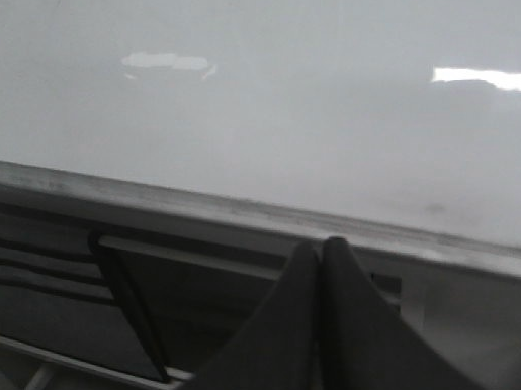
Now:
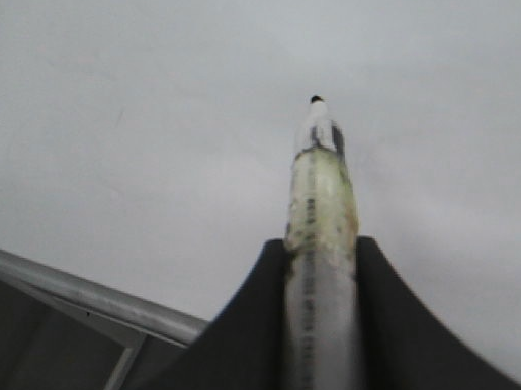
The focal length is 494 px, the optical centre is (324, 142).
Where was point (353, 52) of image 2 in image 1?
out of view
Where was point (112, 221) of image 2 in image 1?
[42, 97]
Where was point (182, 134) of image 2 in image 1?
[109, 11]
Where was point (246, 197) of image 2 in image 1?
[153, 57]
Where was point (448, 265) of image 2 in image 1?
[295, 85]
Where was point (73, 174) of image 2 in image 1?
[15, 59]
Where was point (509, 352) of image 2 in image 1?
[338, 150]
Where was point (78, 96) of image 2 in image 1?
out of view
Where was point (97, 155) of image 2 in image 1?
[38, 39]
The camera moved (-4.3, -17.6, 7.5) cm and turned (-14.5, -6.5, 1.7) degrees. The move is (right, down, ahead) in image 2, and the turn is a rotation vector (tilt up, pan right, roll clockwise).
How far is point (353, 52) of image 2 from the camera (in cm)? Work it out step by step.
Match in image 1: out of view, so can't triangulate
Depth by eye ≈ 21.3 cm
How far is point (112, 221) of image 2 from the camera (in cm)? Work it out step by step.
Match in image 1: (42, 97)
Lens distortion: small
Corrected for the turn = (42, 97) rotated by (14.5, 6.5, -1.7) degrees = (97, -21)
Disparity in y = -21 - 221 = -242 px
Pixels from centre = -21 - 142 = -163 px
Depth = (focal length * move down - pixels from centre * move ahead) / disparity = (494 * (-17.6) - (-163) * 7.5) / (-242) = (-8694.4 - (-1222.5)) / (-242) = -7471.9 / (-242) = 30.9 cm
